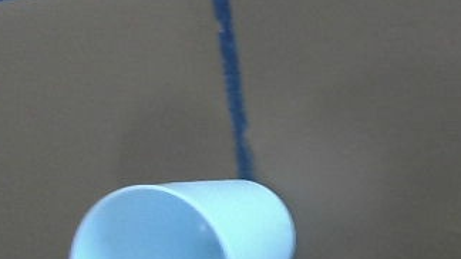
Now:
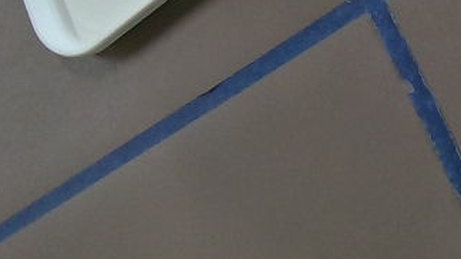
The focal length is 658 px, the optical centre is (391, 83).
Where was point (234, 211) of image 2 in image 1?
[57, 77]
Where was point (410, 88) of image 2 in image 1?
[220, 29]
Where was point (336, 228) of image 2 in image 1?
[134, 117]
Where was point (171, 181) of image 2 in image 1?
[11, 36]
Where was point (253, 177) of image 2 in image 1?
[80, 56]
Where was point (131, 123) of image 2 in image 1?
out of view
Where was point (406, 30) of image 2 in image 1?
out of view
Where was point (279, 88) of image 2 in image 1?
out of view
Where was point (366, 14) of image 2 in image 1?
out of view
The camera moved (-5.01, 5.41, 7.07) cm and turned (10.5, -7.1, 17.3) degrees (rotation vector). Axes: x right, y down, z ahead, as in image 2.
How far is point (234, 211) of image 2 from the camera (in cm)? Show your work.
Match in image 1: (57, 77)
Lens distortion: small
Corrected for the turn = (57, 77) rotated by (-10.5, 7.1, -17.3) degrees = (176, 280)
Shift in y = 280 − 211 = 69 px
Pixels from centre = 280 − 83 = 197 px
Depth = (focal length × move down − pixels from centre × move ahead) ÷ shift = (658 × 5.41 − 197 × 7.07) ÷ 69 = (3559.78 − 1392.79) ÷ 69 = 2166.99 ÷ 69 = 31.4 cm
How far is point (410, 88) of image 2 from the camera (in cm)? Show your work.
Match in image 1: (220, 29)
Lens distortion: small
Corrected for the turn = (220, 29) rotated by (-10.5, 7.1, -17.3) degrees = (313, 189)
Shift in y = 189 − 88 = 101 px
Pixels from centre = 189 − 83 = 106 px
Depth = (focal length × move down − pixels from centre × move ahead) ÷ shift = (658 × 5.41 − 106 × 7.07) ÷ 101 = (3559.78 − 749.42) ÷ 101 = 2810.36 ÷ 101 = 27.8 cm
